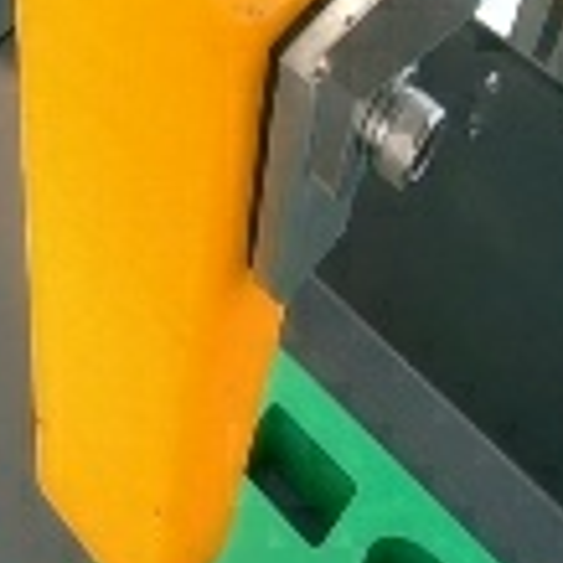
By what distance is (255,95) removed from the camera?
0.12 metres

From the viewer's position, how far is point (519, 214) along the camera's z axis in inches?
16.99

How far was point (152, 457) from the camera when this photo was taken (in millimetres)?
174

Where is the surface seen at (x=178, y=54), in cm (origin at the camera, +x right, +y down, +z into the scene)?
(-1.5, -2.5, 11.7)

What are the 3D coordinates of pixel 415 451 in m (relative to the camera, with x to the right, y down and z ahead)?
(0.073, 0.072, 0.472)

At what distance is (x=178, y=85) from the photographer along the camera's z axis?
4.70 inches

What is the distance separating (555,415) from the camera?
0.46m

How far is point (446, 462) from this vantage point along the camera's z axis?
472 millimetres

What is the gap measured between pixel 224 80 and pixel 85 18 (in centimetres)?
2.8

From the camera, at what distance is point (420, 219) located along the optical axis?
464mm

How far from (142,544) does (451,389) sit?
1.039ft

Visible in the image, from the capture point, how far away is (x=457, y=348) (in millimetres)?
476

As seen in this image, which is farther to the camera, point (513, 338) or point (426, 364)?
point (426, 364)

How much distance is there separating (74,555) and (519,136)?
274mm

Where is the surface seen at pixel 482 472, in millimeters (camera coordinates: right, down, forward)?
(109, 80, 473)

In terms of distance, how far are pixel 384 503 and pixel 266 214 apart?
0.29 metres

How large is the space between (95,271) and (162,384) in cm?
2.2

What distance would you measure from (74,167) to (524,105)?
1.019ft

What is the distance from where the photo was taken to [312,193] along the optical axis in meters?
0.12
